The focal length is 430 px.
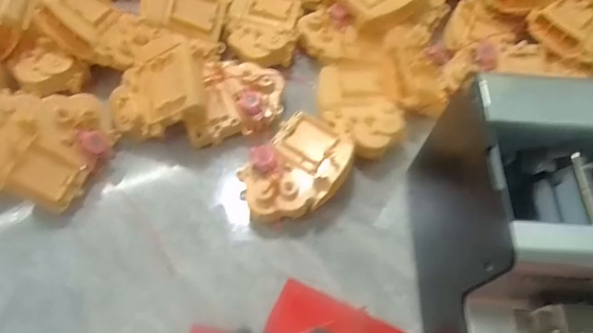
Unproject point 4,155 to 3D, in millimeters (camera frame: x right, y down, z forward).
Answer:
(-221, -8, 321)

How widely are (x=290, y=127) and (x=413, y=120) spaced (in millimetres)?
118

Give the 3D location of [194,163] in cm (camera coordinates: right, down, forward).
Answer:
(-9.2, -0.3, 38.4)

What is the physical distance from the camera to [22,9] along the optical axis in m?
0.380

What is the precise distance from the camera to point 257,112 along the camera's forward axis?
0.383 meters

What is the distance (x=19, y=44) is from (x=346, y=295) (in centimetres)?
36.7

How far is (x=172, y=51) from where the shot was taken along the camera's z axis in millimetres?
344

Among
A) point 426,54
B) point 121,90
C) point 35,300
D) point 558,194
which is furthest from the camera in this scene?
point 426,54

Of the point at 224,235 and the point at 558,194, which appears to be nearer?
the point at 558,194

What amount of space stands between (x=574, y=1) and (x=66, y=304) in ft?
1.785

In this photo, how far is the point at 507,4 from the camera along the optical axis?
0.438 m

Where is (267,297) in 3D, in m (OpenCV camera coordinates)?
(-0.023, 0.102, 0.329)

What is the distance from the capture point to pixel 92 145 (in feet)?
1.147

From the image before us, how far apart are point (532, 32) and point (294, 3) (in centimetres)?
24.5

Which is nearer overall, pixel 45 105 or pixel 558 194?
pixel 558 194

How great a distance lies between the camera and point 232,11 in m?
0.438

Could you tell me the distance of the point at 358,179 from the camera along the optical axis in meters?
0.388

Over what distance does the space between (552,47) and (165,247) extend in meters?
0.410

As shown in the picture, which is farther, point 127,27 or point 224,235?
point 127,27

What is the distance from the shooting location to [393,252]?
35.3 centimetres

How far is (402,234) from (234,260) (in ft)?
0.469

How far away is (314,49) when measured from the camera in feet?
1.407

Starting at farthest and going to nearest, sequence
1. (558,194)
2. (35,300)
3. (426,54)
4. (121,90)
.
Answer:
(426,54) > (121,90) > (35,300) > (558,194)
